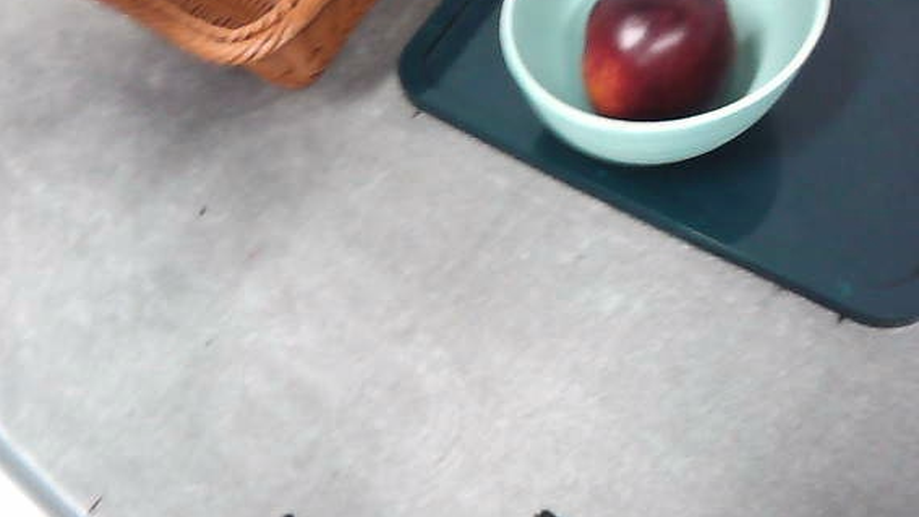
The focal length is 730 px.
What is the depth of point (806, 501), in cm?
26.5
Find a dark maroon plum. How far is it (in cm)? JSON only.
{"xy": [657, 42], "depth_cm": 28.0}
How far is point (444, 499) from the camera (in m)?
0.299
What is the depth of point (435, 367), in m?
0.320
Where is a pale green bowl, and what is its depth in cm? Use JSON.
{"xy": [660, 128], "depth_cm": 26.8}
